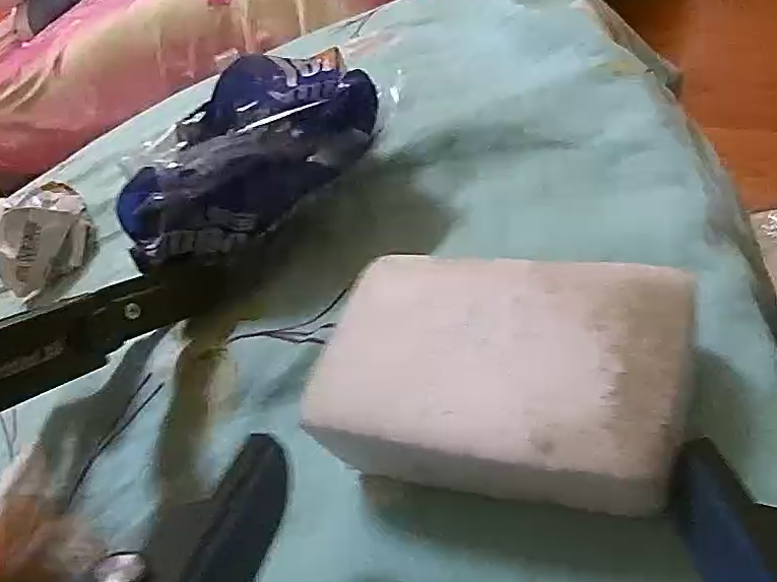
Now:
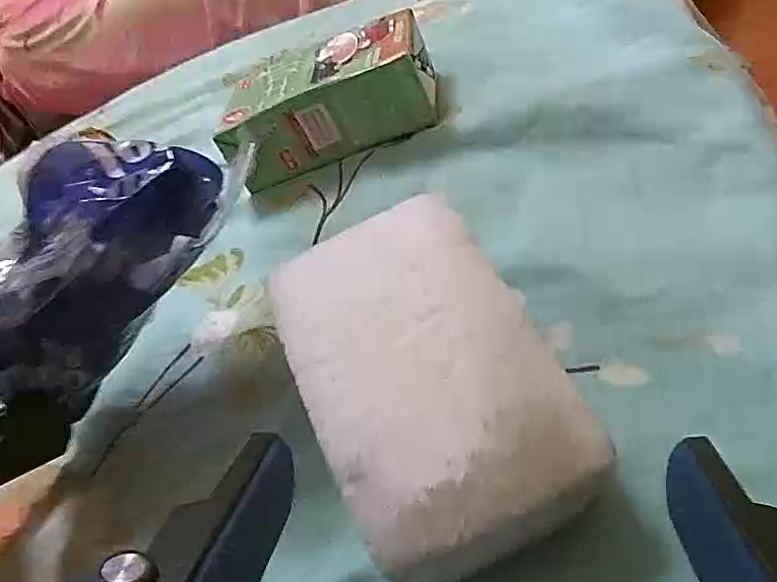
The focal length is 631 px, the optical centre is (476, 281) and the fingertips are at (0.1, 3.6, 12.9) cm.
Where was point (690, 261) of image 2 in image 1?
[594, 253]
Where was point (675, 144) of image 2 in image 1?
[581, 149]
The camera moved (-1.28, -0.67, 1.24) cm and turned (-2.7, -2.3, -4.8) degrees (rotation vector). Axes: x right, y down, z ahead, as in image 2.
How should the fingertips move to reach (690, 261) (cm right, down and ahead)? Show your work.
Same point in image 1: (594, 253)
Lens distortion: too large to triangulate
Depth ≈ 14.0 cm
Right of the camera ≈ 4.9 cm
Down from the camera ≈ -0.5 cm
Offset = (right, down, depth) − fingertips = (4.9, -0.5, 14.0) − (0.1, 3.6, 12.9) = (4.8, -4.1, 1.1) cm
Between the fingers? no
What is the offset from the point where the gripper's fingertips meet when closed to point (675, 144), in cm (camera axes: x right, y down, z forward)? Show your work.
Same point in image 1: (581, 149)
Lens distortion: too large to triangulate
Depth ≈ 16.5 cm
Right of the camera ≈ 5.5 cm
Down from the camera ≈ -3.8 cm
Offset = (right, down, depth) − fingertips = (5.5, -3.8, 16.5) − (0.1, 3.6, 12.9) = (5.4, -7.4, 3.6) cm
Between the fingers? no
